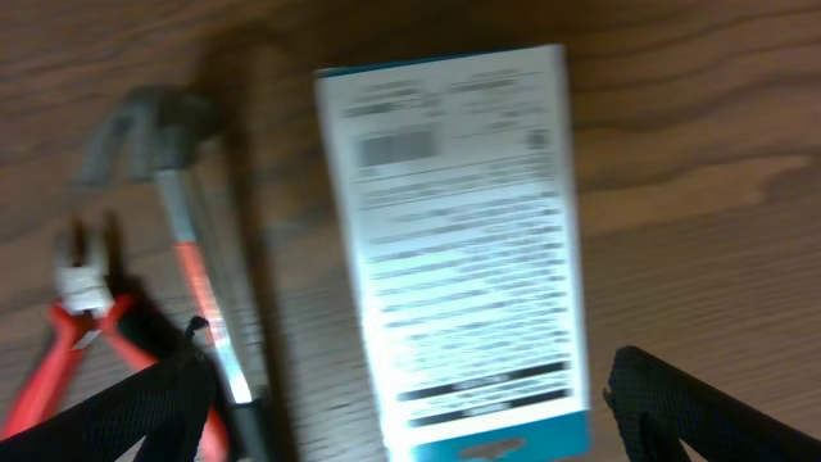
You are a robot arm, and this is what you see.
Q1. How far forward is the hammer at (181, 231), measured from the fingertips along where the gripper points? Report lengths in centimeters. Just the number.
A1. 4.0

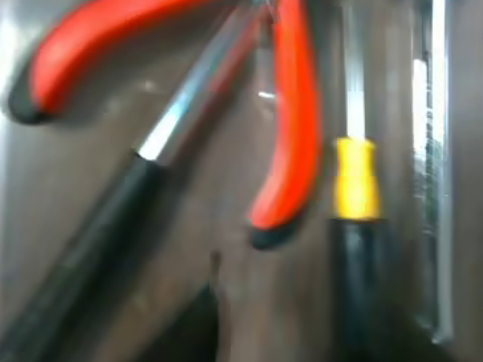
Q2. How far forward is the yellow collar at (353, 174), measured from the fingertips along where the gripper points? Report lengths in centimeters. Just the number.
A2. 5.4

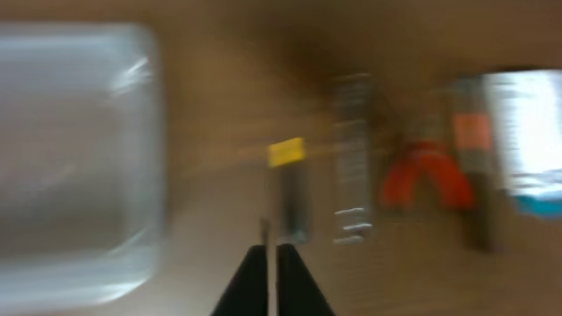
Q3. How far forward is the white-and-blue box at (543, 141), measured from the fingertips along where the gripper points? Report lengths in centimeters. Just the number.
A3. 29.1

